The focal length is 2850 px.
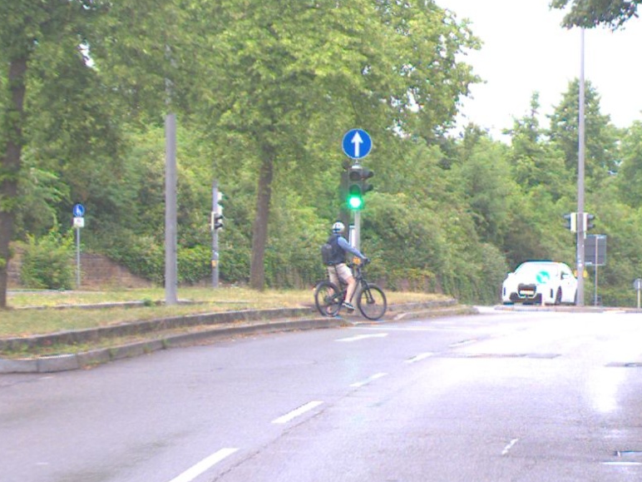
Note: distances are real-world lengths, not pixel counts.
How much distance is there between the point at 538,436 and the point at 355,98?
35668 millimetres

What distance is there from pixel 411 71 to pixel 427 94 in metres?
10.2

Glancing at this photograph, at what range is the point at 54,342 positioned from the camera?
102 ft

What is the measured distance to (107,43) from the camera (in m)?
37.9

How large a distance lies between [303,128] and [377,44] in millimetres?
2429

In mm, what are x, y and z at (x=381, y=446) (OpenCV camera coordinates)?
(426, 1453, 20242)

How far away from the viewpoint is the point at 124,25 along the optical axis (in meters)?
37.6

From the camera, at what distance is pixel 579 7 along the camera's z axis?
106ft

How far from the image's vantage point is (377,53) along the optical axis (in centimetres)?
5707

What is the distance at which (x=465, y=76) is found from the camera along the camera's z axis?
215 ft

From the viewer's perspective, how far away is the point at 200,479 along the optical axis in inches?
690

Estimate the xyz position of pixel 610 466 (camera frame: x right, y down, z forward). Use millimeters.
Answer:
(1947, 1503, 19105)

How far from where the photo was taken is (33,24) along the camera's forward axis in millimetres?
38487

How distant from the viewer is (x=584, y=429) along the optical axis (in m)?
22.4

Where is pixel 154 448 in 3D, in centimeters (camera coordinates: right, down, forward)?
(-117, 144, 1992)

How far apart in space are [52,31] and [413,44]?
21.8 meters
